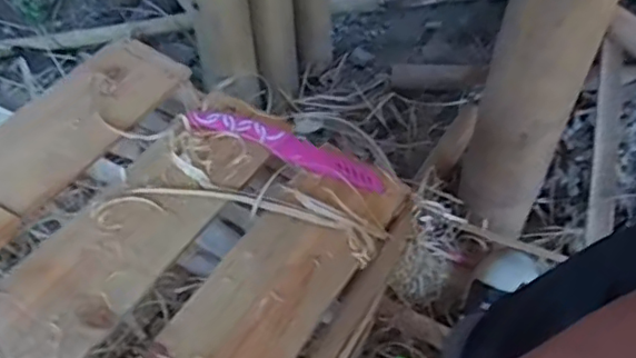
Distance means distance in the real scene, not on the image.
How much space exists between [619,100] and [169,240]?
2.846 feet

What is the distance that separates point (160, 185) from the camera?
546mm

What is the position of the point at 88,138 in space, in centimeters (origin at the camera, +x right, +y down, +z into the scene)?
(-20.5, -3.6, 57.6)

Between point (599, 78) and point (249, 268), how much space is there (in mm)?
812

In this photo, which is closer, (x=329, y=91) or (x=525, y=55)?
(x=525, y=55)

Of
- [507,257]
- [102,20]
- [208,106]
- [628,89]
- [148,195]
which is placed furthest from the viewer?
[102,20]

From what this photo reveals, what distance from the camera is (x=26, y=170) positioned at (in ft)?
1.817

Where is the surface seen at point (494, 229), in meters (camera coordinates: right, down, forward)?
(0.232, 0.067, 0.850)

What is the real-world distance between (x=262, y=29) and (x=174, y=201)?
535mm

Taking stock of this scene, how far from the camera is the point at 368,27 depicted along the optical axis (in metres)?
1.282

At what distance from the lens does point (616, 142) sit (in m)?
1.063

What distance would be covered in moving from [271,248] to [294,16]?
628 millimetres

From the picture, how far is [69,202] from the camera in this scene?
927 millimetres

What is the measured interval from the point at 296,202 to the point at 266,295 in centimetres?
8.4

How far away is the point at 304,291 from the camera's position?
496mm

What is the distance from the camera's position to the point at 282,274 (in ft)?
1.660

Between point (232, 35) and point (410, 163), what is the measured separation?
333 millimetres

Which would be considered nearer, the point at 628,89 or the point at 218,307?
the point at 218,307

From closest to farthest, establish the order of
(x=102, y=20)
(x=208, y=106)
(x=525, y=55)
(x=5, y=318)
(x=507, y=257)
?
(x=5, y=318), (x=208, y=106), (x=525, y=55), (x=507, y=257), (x=102, y=20)

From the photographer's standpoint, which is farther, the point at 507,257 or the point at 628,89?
the point at 628,89

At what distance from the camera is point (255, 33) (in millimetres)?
1000

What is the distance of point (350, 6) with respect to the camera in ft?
4.104

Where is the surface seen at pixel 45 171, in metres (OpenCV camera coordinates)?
(-0.235, -0.006, 0.557)
